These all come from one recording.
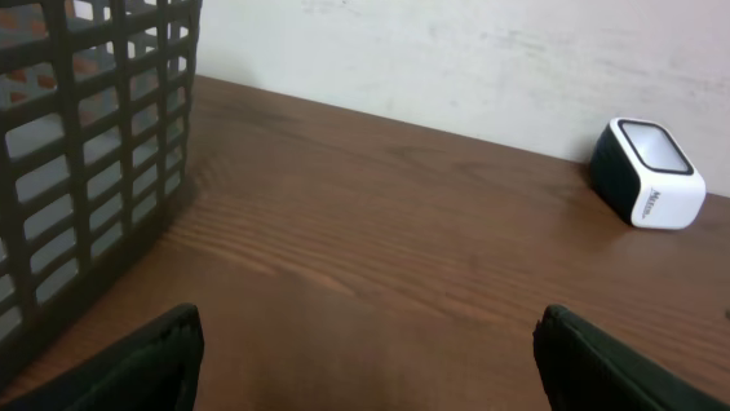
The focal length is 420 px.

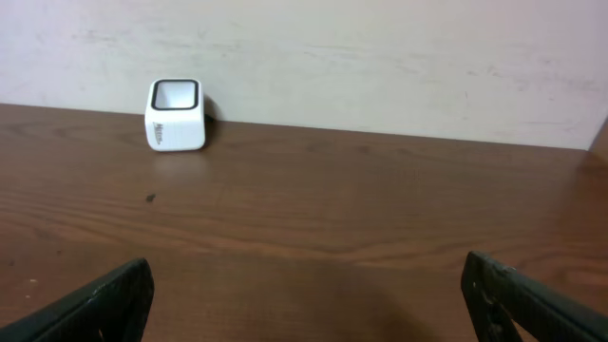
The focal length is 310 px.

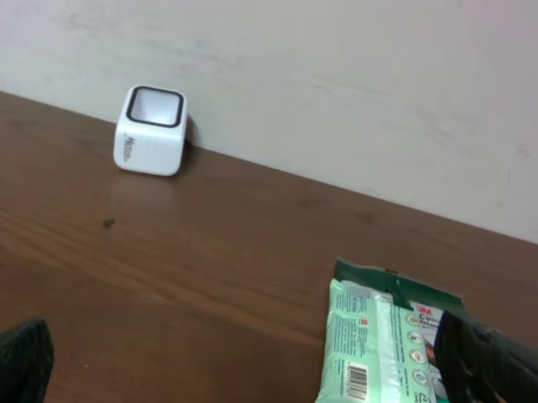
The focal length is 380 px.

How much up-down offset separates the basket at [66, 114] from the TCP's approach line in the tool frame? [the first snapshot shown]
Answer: Up by 1.4 cm
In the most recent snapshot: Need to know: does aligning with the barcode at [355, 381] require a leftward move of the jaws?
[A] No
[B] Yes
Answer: [A] No
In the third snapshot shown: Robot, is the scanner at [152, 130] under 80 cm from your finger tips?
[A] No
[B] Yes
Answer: [B] Yes
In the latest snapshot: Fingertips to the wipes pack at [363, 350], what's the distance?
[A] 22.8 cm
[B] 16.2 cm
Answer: [A] 22.8 cm
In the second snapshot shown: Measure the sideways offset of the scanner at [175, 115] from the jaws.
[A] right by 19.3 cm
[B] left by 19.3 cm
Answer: [B] left by 19.3 cm
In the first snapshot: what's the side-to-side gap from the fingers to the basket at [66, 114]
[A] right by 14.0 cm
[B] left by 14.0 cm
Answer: [B] left by 14.0 cm
